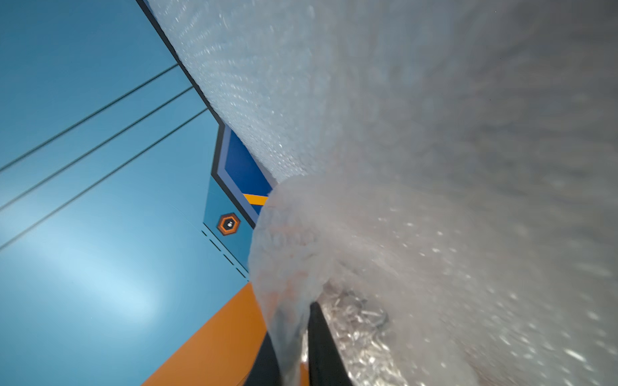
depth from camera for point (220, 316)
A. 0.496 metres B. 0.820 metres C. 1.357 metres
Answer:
A.
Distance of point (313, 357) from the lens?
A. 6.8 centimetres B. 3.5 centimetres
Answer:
A.
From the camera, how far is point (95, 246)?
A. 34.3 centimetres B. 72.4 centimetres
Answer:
A.
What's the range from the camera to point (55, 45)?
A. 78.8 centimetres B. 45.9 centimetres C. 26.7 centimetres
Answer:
C.
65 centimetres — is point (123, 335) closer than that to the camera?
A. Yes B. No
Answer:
A.
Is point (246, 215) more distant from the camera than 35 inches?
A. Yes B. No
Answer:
B.
